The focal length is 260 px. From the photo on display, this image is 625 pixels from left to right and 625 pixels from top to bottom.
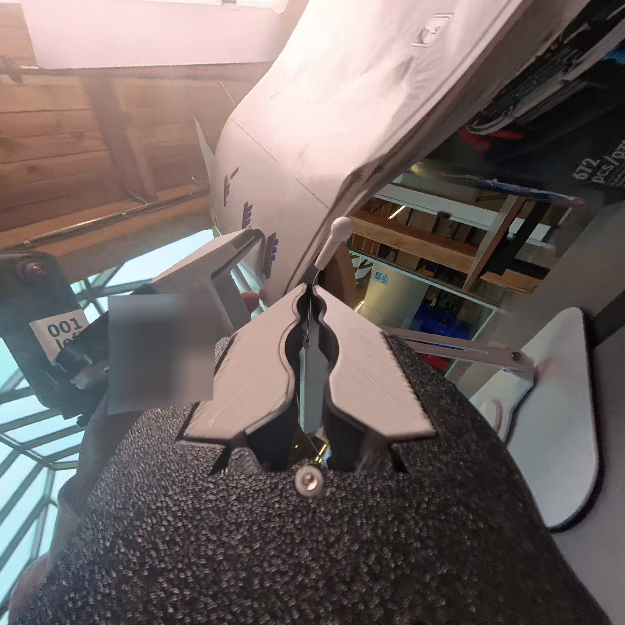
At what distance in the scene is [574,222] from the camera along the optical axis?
244.9cm

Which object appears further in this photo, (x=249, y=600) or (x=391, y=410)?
(x=391, y=410)

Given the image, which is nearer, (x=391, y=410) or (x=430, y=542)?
(x=430, y=542)

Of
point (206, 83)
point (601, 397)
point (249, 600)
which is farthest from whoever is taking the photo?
point (206, 83)

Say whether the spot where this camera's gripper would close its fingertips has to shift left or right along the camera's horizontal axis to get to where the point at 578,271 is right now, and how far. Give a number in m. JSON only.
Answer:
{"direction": "right", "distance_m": 0.239}

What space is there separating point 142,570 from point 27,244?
98.47 inches

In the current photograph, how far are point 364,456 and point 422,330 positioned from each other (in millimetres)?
5159

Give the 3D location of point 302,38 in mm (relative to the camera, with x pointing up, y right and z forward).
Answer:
(223, -8, 213)

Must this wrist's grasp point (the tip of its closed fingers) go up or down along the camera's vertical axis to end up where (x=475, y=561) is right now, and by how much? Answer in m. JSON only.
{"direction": "down", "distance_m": 0.054}

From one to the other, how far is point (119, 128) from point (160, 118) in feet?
1.64

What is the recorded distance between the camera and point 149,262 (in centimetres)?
390.5

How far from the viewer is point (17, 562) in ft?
13.82

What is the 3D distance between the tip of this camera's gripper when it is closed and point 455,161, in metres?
0.22

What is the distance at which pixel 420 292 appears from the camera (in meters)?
4.14

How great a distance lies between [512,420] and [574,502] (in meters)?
0.10

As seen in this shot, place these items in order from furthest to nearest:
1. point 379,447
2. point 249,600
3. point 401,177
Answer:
1. point 401,177
2. point 379,447
3. point 249,600

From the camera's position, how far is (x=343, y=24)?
177 millimetres

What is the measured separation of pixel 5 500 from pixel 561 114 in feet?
23.87

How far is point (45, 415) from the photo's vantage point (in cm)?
411.7

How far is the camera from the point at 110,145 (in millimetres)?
2087

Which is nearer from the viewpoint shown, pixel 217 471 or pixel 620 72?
pixel 217 471

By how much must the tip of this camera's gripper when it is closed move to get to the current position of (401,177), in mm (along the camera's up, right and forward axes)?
(1787, 1196, 3357)

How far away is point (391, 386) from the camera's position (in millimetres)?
77

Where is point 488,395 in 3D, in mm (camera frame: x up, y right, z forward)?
(-87, 186, 277)

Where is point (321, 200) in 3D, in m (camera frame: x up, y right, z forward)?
(0.063, 0.005, 0.149)

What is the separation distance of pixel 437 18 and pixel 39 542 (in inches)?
307.32

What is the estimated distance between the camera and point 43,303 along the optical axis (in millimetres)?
181
